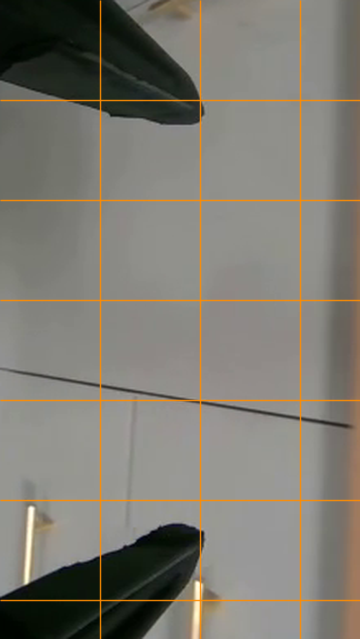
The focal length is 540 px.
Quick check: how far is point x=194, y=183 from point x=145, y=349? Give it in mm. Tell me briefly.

Just about 147 mm.

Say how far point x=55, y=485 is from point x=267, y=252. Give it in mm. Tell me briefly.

I'd say 329 mm.

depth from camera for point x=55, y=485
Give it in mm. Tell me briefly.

Close to 548 mm.

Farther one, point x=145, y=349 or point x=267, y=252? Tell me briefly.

Point x=145, y=349, by depth.

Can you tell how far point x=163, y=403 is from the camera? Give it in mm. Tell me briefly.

447 mm.

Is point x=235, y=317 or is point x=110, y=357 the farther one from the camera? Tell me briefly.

Point x=110, y=357 sits farther back.

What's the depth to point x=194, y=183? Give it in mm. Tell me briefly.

439 mm from the camera.

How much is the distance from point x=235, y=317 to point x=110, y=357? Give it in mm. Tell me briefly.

That's roughly 148 mm.

